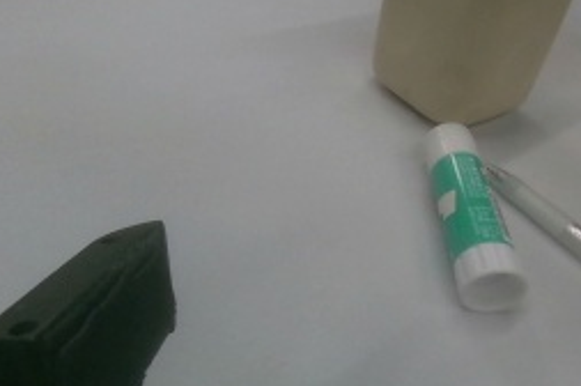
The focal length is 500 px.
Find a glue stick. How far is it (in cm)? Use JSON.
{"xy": [490, 283], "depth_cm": 18.2}
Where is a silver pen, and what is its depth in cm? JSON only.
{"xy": [538, 207], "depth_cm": 23.4}
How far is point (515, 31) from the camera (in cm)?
25.0
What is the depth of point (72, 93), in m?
0.26
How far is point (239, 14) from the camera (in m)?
0.36
